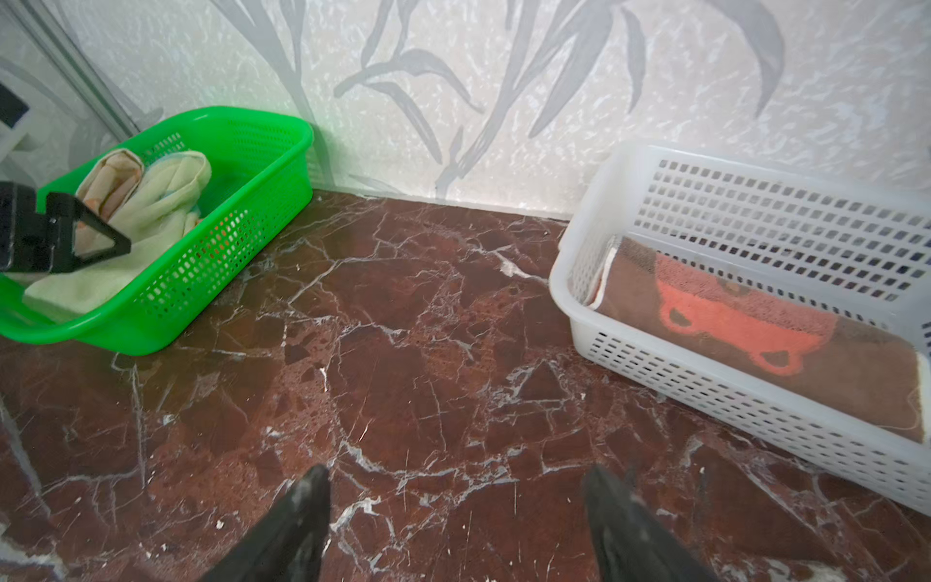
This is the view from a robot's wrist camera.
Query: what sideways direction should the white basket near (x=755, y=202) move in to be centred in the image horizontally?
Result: left
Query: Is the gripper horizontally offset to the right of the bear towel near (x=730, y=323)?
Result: no
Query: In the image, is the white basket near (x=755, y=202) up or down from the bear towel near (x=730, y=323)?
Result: up
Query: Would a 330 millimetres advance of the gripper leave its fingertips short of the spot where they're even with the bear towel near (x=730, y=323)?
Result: no
